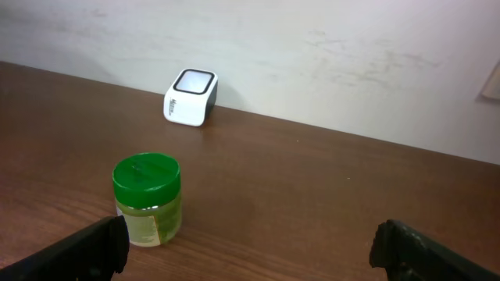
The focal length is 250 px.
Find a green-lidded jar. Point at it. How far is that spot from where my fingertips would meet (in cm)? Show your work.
Where the fingertips would meet: pixel (247, 232), depth ≈ 9.5 cm
Green-lidded jar: pixel (146, 174), depth ≈ 25.5 cm
Forward = object depth − fingertip depth = 25.5 − 9.5 = 16.0 cm
Right of the fingertips ≈ -10.2 cm
Down from the fingertips ≈ 0.0 cm
Distance = √(forward² + right² + down²) = √(16.0² + (-10.2)² + 0.0²) = 19.0 cm
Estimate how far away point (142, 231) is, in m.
0.259
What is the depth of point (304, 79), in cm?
57.6
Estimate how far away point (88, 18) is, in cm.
63.0
